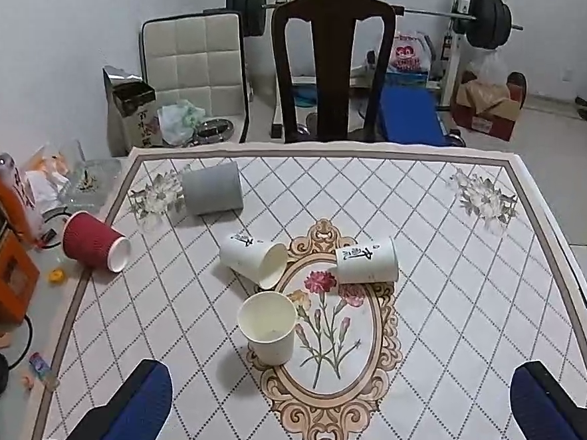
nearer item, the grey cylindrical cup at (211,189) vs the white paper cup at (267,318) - The white paper cup
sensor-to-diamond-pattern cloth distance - 25.3 inches
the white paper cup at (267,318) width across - 2.8 inches
